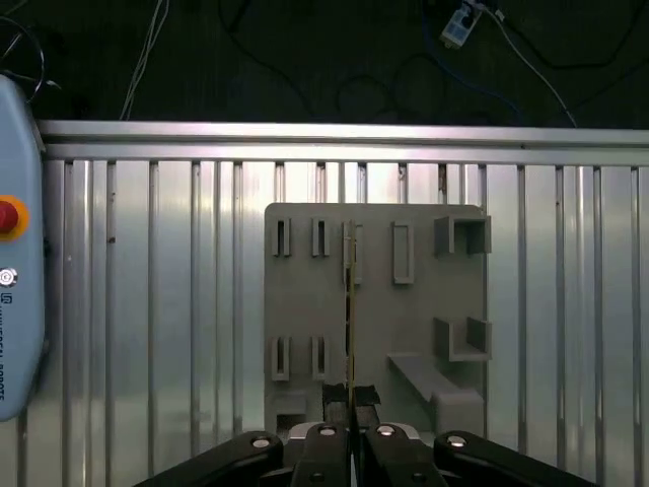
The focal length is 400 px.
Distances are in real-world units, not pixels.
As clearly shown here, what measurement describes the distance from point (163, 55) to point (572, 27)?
1298 millimetres

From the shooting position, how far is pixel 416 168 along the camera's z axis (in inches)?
15.36

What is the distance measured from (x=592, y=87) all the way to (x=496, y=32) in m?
0.36

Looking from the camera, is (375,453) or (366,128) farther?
(366,128)

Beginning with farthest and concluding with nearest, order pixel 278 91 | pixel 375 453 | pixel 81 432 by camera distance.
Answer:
1. pixel 278 91
2. pixel 81 432
3. pixel 375 453

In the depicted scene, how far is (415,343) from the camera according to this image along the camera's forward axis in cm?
37.9

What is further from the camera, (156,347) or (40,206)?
(156,347)

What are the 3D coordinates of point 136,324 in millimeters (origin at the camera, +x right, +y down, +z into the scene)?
(-177, 71, 376)

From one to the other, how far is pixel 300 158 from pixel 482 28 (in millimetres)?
1184

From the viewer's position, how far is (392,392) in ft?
1.24

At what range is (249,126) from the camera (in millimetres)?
384

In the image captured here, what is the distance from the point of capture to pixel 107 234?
0.38 m

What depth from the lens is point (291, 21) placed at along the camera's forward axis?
4.014ft

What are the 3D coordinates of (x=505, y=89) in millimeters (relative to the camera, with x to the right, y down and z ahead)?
(573, -502, 1258)

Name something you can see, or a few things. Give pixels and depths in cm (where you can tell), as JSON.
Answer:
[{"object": "stick", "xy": [352, 305]}, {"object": "plate", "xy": [305, 305], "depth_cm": 37.6}, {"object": "ribbed aluminium table", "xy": [184, 305], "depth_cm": 37.8}, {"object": "red stop button", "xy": [6, 215], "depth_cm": 31.7}]

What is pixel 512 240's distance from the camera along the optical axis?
394 millimetres

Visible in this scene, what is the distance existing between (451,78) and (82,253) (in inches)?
47.28

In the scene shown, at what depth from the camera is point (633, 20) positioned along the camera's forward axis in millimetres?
1296
